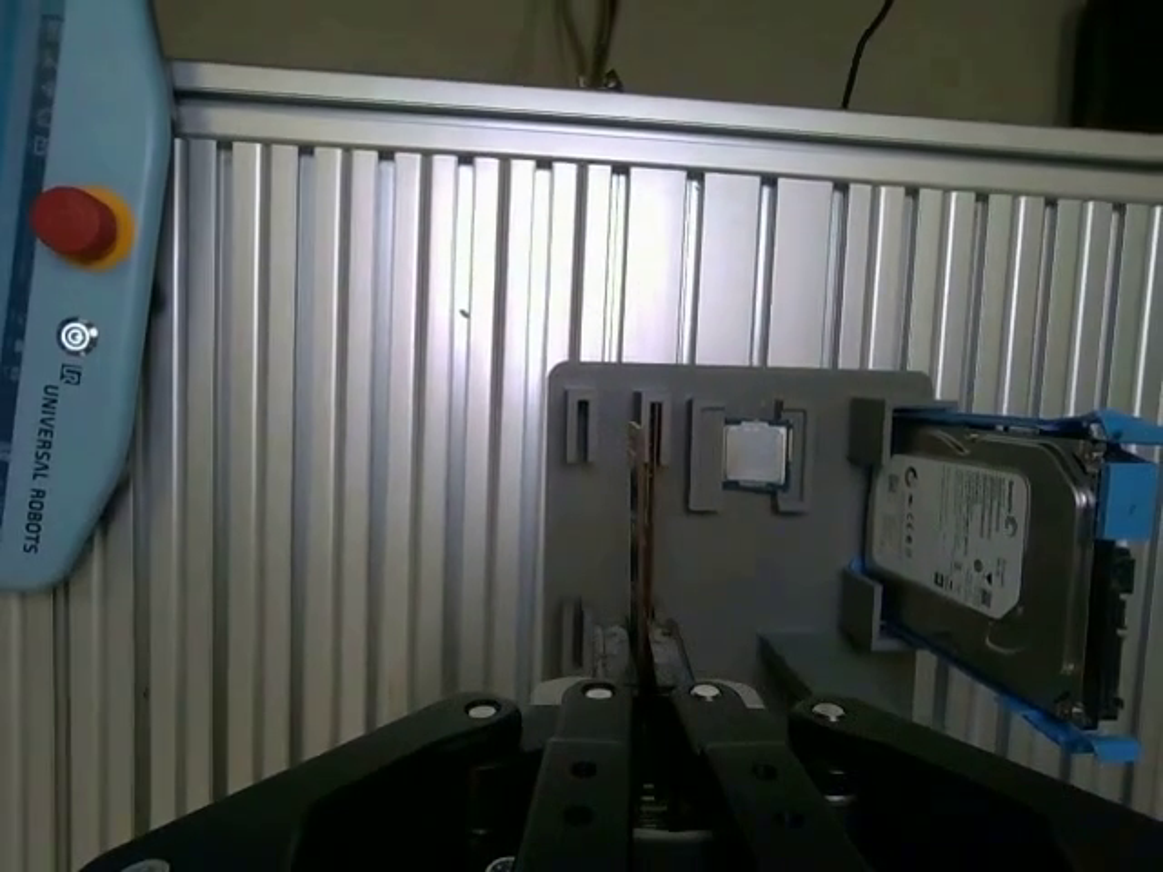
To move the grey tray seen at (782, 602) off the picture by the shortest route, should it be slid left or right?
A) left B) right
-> B
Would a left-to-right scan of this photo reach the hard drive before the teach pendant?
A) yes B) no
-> B
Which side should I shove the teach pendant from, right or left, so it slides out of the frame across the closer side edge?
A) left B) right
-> B
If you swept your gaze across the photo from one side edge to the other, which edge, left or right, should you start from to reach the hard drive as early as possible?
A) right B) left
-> A
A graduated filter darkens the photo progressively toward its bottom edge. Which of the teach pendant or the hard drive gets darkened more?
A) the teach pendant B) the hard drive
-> B
